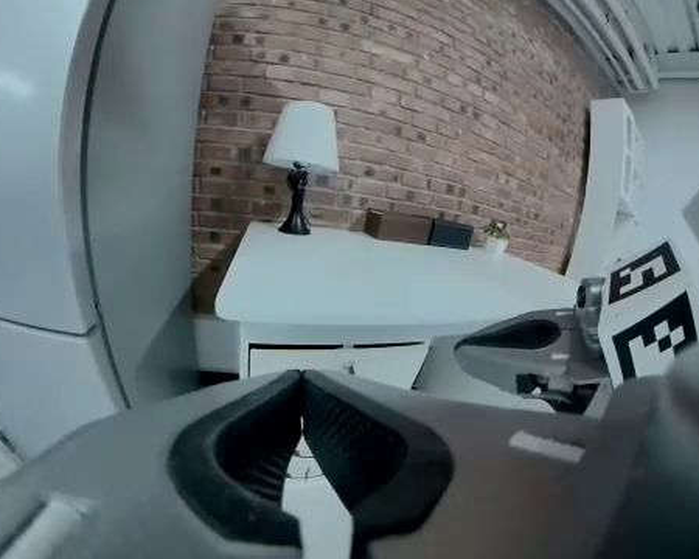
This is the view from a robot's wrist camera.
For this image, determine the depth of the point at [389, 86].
72.1 cm

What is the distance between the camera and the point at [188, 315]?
70.8 cm

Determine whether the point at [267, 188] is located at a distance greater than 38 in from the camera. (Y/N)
N

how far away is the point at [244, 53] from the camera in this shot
52.0 cm

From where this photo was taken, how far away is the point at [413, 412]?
7.5 cm

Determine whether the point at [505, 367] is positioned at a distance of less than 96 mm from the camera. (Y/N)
N

